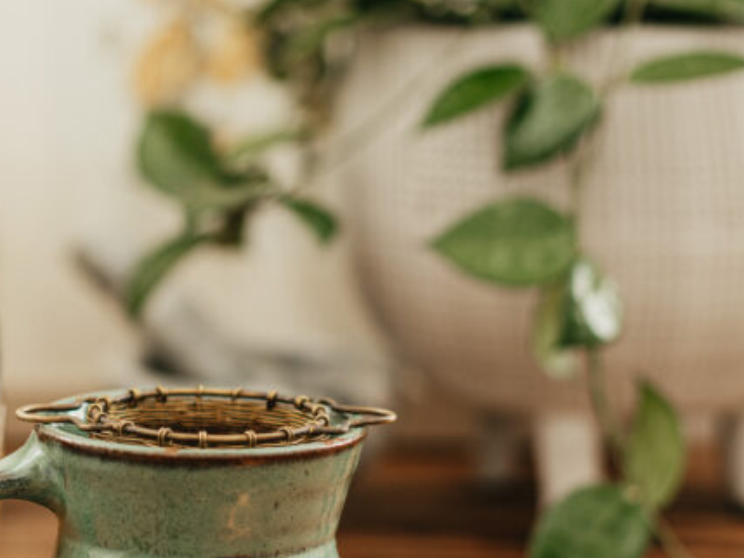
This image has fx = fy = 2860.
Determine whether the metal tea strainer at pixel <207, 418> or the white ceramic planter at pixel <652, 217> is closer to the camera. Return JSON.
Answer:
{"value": "metal tea strainer"}
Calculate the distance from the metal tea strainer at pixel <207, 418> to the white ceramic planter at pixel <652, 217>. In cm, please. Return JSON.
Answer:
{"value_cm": 26.6}
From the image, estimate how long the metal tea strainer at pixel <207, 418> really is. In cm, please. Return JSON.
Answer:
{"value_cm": 9.5}
